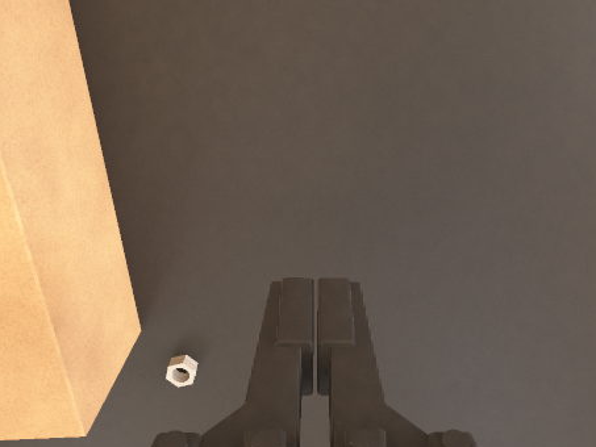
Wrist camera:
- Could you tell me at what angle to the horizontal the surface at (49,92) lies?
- 90 deg.
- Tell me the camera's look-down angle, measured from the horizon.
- 66 deg.
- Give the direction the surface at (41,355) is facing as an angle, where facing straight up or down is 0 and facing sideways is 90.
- 0 deg.
